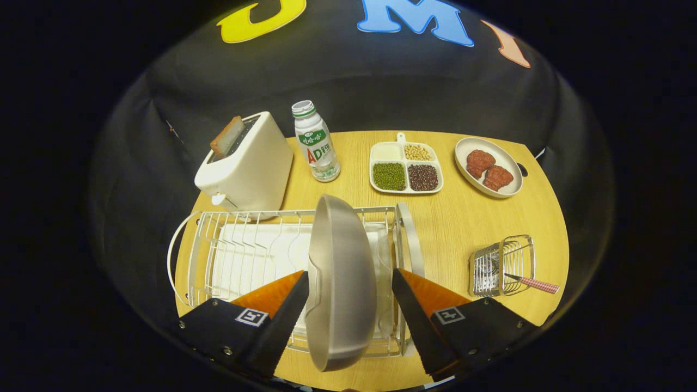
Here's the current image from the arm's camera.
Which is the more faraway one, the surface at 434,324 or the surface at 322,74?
the surface at 322,74

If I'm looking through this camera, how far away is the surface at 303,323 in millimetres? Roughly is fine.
216 mm

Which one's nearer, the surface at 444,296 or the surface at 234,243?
the surface at 444,296

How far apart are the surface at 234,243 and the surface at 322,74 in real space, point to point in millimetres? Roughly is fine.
524 mm

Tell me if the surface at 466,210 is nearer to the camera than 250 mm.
no

